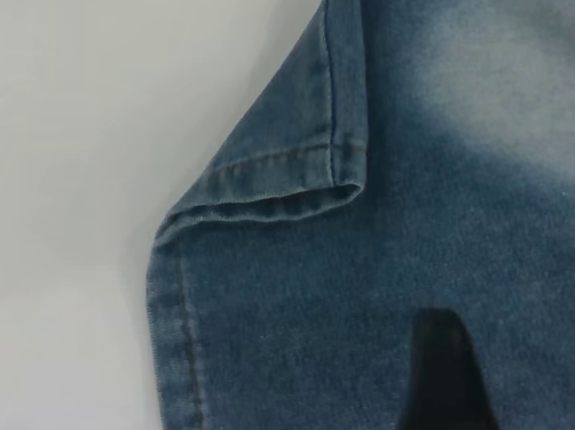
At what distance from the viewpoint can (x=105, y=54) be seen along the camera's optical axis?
31.9 cm

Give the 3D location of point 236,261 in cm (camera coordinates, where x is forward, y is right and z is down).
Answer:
(27.8, -2.0, 1.8)

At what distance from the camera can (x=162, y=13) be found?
324 mm

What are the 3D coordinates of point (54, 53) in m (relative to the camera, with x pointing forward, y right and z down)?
(0.319, -0.103, -0.072)

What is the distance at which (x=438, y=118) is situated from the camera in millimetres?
260

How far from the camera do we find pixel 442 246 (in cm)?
25.2

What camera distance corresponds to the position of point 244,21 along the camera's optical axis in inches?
12.71

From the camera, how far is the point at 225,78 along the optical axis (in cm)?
31.5

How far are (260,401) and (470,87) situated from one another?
0.14 meters

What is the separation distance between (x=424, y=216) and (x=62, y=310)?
0.15 metres

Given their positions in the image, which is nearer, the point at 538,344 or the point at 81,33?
the point at 538,344

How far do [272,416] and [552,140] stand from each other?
14.6 cm

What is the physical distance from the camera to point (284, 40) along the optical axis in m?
0.32

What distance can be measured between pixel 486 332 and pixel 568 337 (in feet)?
0.09

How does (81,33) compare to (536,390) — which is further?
(81,33)

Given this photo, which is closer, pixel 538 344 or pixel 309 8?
pixel 538 344

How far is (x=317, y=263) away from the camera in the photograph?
0.27 m

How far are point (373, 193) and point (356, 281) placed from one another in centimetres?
3.4

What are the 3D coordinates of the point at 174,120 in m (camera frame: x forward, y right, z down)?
(0.309, -0.049, -0.041)

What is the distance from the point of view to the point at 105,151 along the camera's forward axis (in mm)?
306
